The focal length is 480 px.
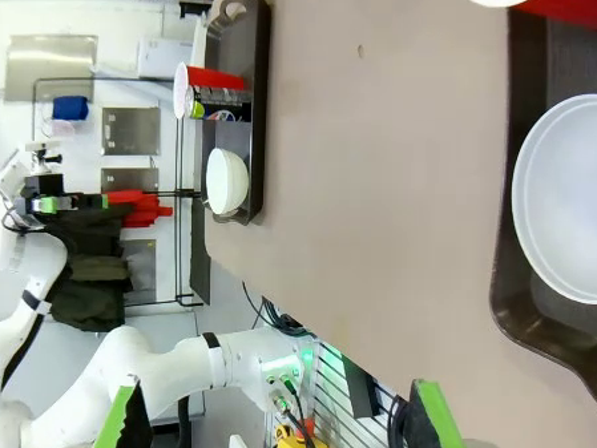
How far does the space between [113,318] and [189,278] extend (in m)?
0.803

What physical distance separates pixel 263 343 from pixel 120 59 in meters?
3.254

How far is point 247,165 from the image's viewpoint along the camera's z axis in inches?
31.97

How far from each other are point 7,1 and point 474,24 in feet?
12.557

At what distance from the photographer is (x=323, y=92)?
59.4cm

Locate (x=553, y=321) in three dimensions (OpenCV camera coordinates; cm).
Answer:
(18.4, 6.6, 30.9)

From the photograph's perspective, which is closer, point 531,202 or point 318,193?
point 531,202

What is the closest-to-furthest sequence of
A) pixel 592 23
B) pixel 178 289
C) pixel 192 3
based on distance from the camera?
pixel 592 23 < pixel 192 3 < pixel 178 289

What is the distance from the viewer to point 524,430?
1.070 feet

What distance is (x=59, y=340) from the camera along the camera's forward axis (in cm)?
373.0

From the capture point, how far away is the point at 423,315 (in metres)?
0.442

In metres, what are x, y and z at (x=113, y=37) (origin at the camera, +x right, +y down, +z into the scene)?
(-1.428, -1.491, 3.423)

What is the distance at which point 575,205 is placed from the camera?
283 millimetres

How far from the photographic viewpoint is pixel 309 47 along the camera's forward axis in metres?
0.622

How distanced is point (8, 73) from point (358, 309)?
3593mm

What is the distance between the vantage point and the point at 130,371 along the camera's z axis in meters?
0.822

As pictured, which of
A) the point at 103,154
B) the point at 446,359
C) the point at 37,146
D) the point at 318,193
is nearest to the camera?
the point at 446,359

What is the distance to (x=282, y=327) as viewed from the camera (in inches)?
37.63

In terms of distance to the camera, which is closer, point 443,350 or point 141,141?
point 443,350

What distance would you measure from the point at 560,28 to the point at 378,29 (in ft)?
0.759

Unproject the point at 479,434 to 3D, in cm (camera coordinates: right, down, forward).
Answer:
(15.8, 17.6, 36.6)

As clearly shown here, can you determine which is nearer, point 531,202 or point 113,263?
point 531,202

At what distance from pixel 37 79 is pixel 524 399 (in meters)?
3.779
